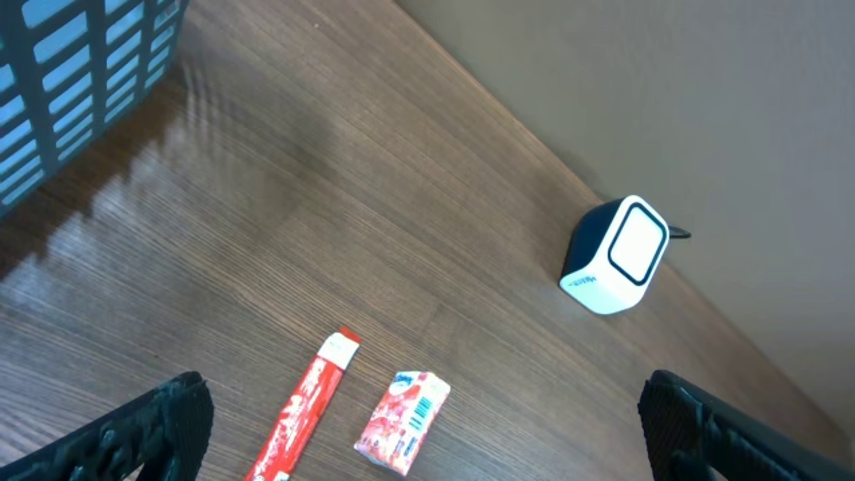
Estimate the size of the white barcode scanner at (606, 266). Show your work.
Actual span ~ 14.3 cm
Edges: (587, 307), (640, 197)
Span in pixels = sqrt((640 - 587)**2 + (307 - 197)**2) = 122 px
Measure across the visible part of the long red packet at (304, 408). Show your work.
Actual span ~ 2.7 cm
Edges: (289, 400), (320, 417)
Span in pixels = sqrt((320 - 289)**2 + (417 - 400)**2) = 35 px
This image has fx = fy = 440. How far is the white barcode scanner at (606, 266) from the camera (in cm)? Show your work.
Depth = focal length * actual span / span in pixels = 440 * 14.3 / 122 = 51.6 cm
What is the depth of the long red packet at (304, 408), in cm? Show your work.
Depth = focal length * actual span / span in pixels = 440 * 2.7 / 35 = 33.9 cm
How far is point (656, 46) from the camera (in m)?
0.435
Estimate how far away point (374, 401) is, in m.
0.368
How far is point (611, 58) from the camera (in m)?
0.462
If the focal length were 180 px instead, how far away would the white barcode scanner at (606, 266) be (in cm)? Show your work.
Depth = focal length * actual span / span in pixels = 180 * 14.3 / 122 = 21.1 cm
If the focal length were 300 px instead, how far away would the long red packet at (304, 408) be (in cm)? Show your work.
Depth = focal length * actual span / span in pixels = 300 * 2.7 / 35 = 23.1 cm
